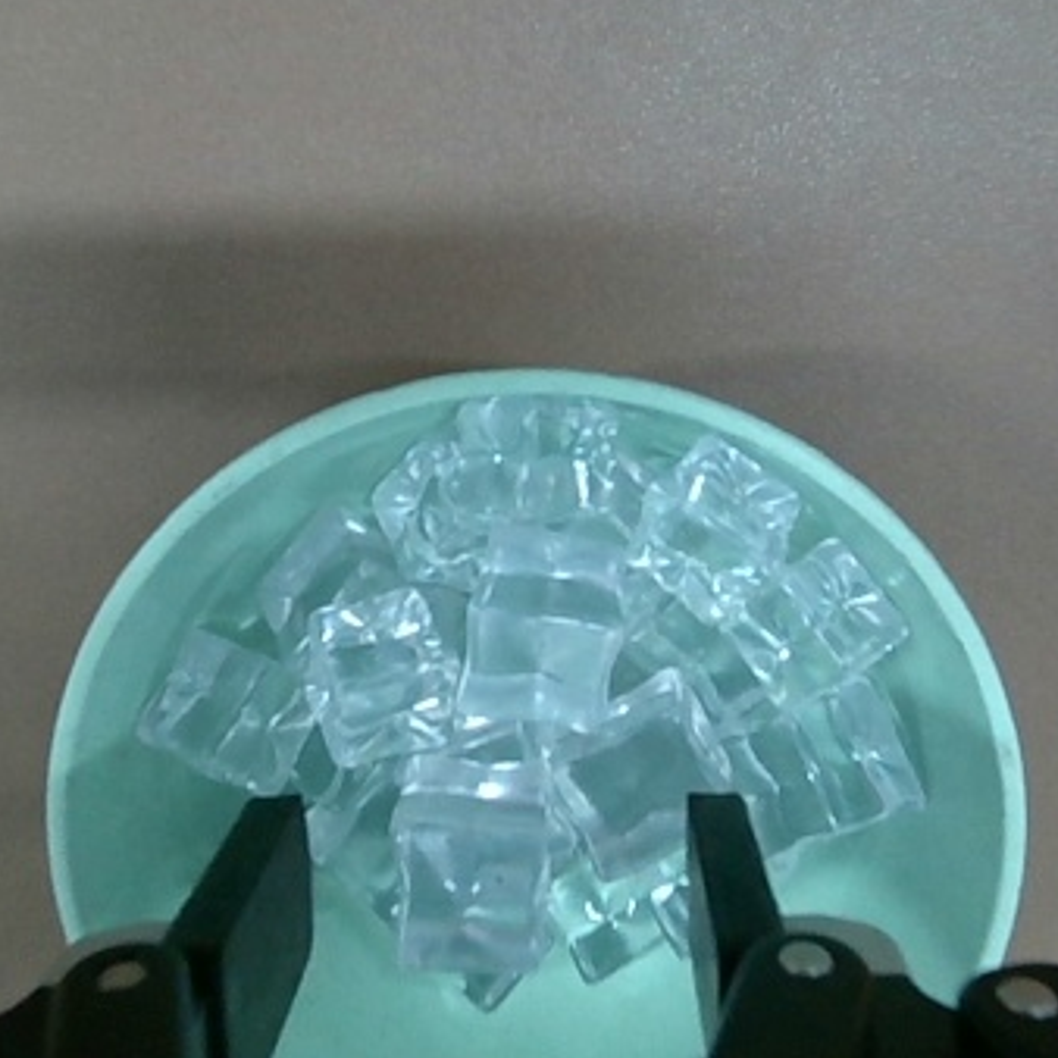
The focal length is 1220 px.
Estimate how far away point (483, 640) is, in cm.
17.9
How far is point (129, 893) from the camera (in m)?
0.18
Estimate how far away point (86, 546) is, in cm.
21.3
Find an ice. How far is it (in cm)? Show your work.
Position in the image: (715, 511)
Edge pixels: (658, 481), (771, 576)
Size in the image = √((771 - 658)² + (576 - 481)²) = 148 px
Physical size ≈ 2.2 cm
Distance = focal length × physical size / size in the image = 1220 × 2.2 / 148 = 18.1 cm
